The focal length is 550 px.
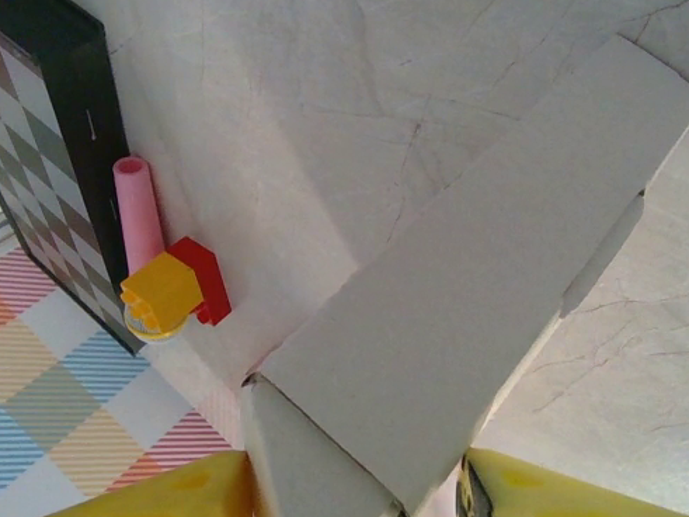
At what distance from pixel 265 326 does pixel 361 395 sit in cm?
32.6

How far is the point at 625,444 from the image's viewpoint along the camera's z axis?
230 mm

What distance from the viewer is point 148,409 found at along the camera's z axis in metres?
0.768

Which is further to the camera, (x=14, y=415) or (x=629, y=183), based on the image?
(x=14, y=415)

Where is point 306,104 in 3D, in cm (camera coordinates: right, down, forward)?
(-1.6, -6.4, 23.3)

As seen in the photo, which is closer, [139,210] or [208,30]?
[208,30]

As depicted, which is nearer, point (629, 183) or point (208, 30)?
point (629, 183)

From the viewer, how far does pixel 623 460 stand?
23.7 cm

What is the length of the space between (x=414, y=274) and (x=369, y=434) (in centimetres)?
3.0

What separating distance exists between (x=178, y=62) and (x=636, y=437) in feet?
0.885

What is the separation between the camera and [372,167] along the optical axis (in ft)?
0.754

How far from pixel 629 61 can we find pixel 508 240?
0.067 metres

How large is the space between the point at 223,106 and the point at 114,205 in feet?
0.520

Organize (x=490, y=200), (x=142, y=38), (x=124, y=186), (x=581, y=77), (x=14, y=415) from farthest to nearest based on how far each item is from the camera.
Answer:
(x=14, y=415) → (x=124, y=186) → (x=142, y=38) → (x=581, y=77) → (x=490, y=200)

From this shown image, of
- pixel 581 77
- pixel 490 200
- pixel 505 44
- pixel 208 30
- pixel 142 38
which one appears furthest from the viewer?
pixel 142 38

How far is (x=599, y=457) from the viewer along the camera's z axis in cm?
24.6

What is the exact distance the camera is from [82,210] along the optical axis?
38.2cm

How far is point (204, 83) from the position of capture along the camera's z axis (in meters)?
0.271

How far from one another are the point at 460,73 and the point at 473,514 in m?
0.138

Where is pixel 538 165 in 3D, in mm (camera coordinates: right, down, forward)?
(40, -19, 115)

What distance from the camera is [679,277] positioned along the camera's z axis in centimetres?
16.9

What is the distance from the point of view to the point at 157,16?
0.264m

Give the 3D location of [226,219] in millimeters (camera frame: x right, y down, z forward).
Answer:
(-73, -24, 343)
